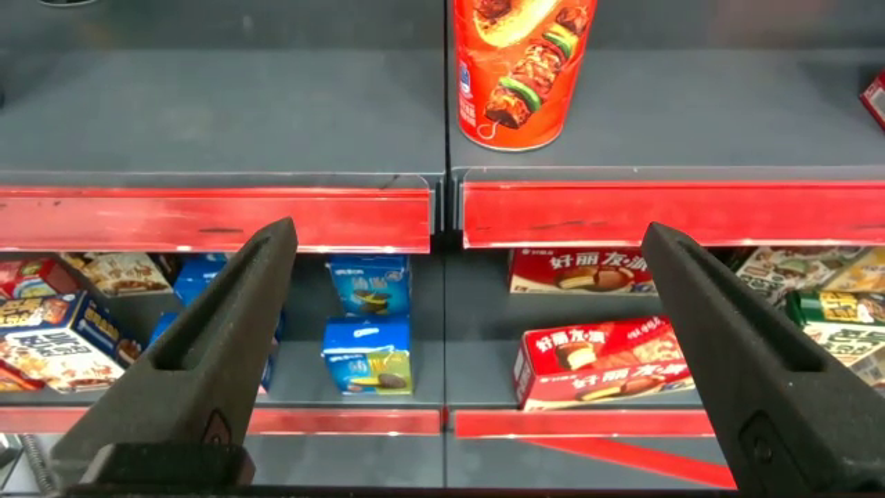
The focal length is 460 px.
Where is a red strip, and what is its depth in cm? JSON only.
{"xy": [520, 213], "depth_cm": 31.6}
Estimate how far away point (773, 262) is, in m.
0.53
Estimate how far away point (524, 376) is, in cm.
54.1
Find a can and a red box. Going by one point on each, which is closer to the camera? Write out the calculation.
Can: at (520, 36), depth ≈ 25.5 cm
Red box: at (613, 360), depth ≈ 50.2 cm
Comparison: 25.5 < 50.2
Closer: can
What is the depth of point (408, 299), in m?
0.59
